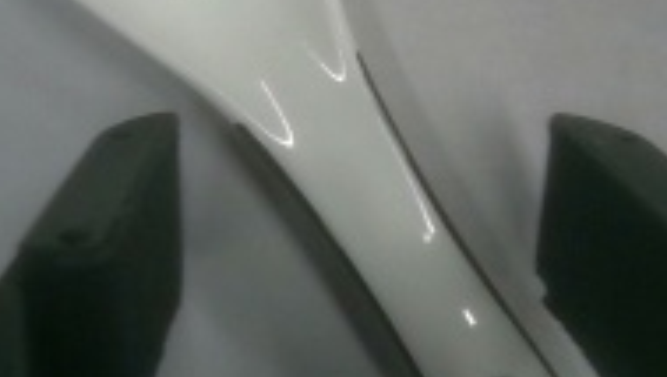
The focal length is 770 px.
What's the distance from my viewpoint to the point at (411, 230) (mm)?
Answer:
112 millimeters
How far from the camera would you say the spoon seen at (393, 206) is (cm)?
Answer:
11.1 centimeters
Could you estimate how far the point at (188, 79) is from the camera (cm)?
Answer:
10.6 centimeters
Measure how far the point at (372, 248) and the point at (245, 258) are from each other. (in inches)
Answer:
0.7 inches
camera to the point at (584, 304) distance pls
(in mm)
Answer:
88 millimeters
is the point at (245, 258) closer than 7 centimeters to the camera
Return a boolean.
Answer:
False
